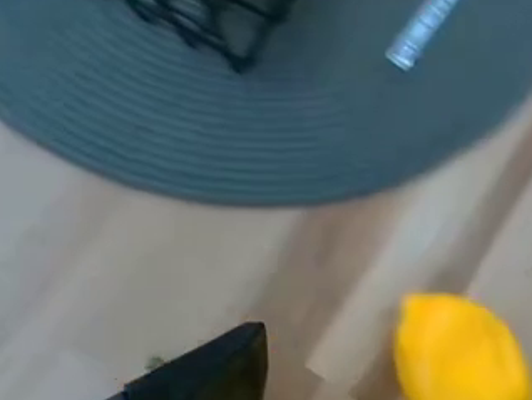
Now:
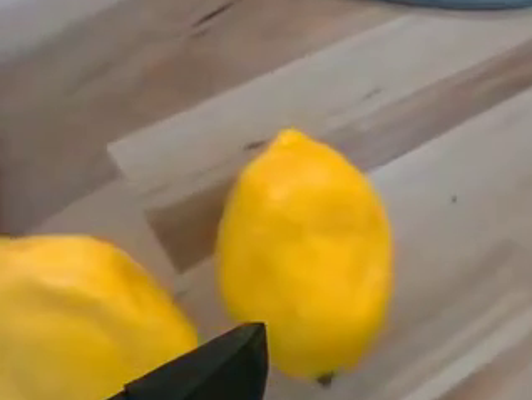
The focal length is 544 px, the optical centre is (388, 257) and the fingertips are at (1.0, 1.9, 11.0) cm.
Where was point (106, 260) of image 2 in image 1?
out of view
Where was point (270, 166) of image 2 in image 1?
[412, 327]
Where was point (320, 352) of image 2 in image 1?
out of view
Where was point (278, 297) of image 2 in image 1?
out of view
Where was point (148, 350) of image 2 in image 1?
out of view
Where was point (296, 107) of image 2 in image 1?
[398, 275]
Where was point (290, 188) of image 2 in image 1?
[432, 334]
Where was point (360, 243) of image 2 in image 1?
[490, 341]
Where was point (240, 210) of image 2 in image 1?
[409, 363]
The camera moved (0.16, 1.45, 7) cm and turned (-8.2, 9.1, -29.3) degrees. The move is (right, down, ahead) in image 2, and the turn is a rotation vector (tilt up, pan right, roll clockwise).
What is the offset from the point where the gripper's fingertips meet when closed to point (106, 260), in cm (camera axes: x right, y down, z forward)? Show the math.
Same point in image 1: out of view, so can't triangulate
Depth by eye ≈ 13.1 cm
Right of the camera = (x - centre x) * depth / focal length = (106 - 388) * 13.1 / 544 = -6.8 cm
Down from the camera = (y - centre y) * depth / focal length = (260 - 257) * 13.1 / 544 = 0.1 cm
Offset = (right, down, depth) - fingertips = (-6.8, 0.1, 13.1) - (1.0, 1.9, 11.0) = (-7.8, -1.8, 2.1) cm
Between the fingers? no
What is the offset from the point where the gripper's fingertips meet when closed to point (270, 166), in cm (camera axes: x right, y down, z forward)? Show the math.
Same point in image 1: (412, 327)
Lens distortion: small
With the camera's turn undone = (412, 327) rotated by (8.2, -9.1, 29.3) degrees = (311, 233)
Parallax in y = 233 - 166 = 67 px
Pixels from centre = 233 - 257 = -24 px
Depth = (focal length * move down - pixels from centre * move ahead) / parallax = (544 * 1.45 - (-24) * 7) / 67 = (788.8 - (-168)) / 67 = 956.8 / 67 = 14.3 cm
Right of the camera = (x - centre x) * depth / focal length = (270 - 388) * 14.3 / 544 = -3.1 cm
Down from the camera = (y - centre y) * depth / focal length = (166 - 257) * 14.3 / 544 = -2.4 cm
Offset = (right, down, depth) - fingertips = (-3.1, -2.4, 14.3) - (1.0, 1.9, 11.0) = (-4.1, -4.3, 3.3) cm
Between the fingers? no
